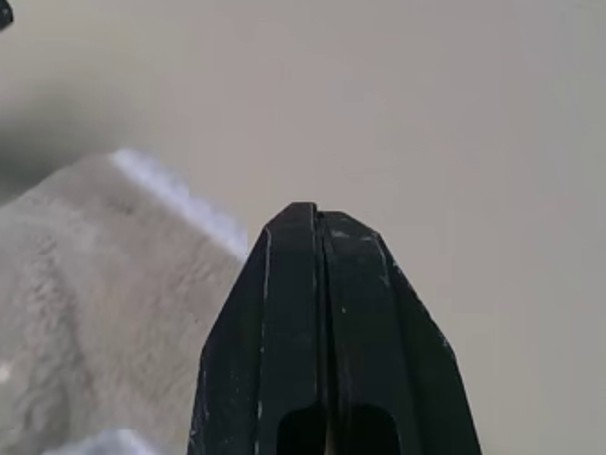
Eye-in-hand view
Input: How far does the camera sit from the point at [448, 73] in centimetres? Digits only.
Output: 36.6
Input: Does the point at [555, 17] or the point at [173, 326] sit farther from the camera?
Output: point at [555, 17]
Input: Which sits further from the lens, the point at [595, 446] or the point at [468, 290]?
Output: point at [468, 290]
Input: What's the range from the camera to the point at [561, 392] in centimetres? Digits only.
Output: 22.6
Input: What depth would a depth sensor at the camera report for the point at [557, 419] in centimetres? Digits only.
Output: 21.9
Input: how far away is the point at [448, 73] from the point at [468, 290]
Use centimetres. Digits only.
Output: 14.9
